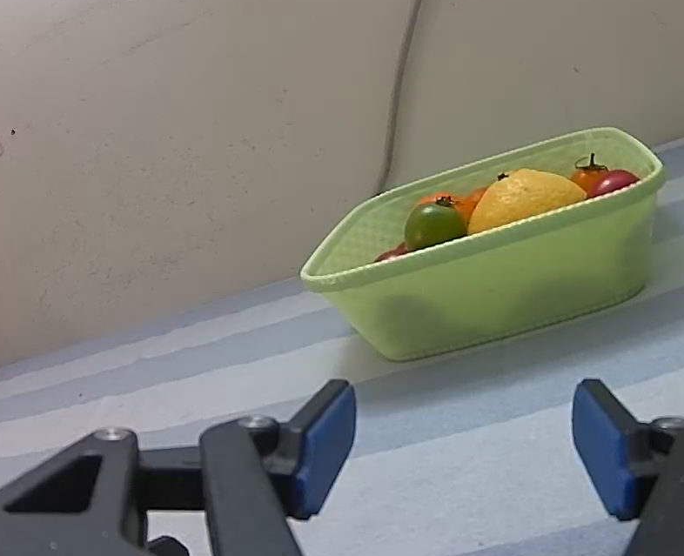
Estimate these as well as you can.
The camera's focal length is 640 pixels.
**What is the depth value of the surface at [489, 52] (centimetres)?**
Its depth is about 49.6 cm.

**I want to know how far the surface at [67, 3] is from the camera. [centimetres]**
About 53.2 cm.

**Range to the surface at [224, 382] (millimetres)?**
Close to 374 mm.

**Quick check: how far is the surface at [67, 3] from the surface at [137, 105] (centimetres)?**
About 12.5 cm, straight-line.

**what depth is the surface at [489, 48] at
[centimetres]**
49.4 cm or so.

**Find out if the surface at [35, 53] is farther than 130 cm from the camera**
No

